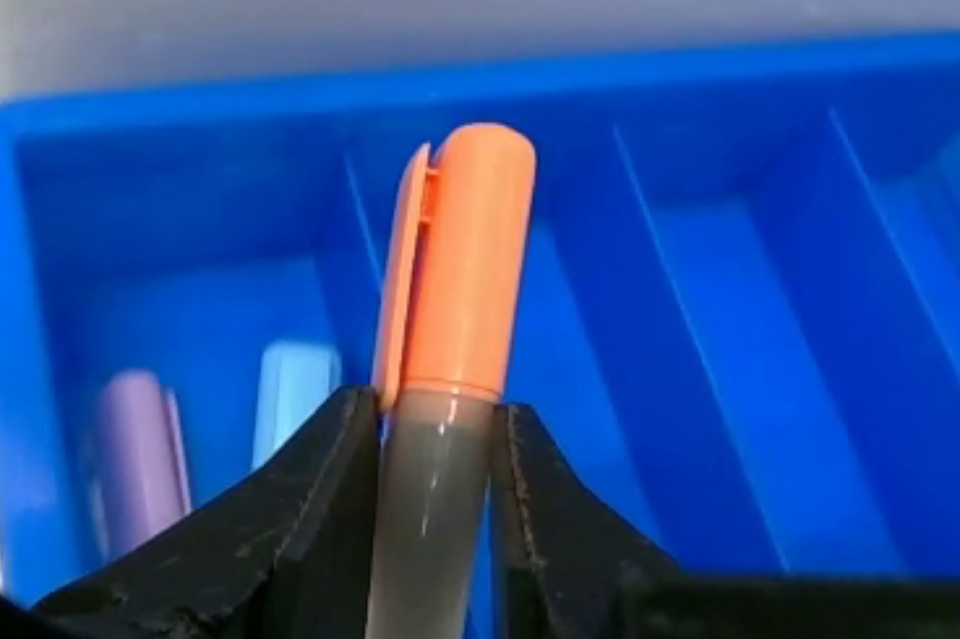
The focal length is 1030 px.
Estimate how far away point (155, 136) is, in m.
0.241
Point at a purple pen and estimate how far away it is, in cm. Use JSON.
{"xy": [139, 431], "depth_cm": 26.4}
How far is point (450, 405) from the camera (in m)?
0.137
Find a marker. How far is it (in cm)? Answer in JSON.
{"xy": [463, 202], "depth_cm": 14.5}
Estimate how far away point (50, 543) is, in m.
0.192
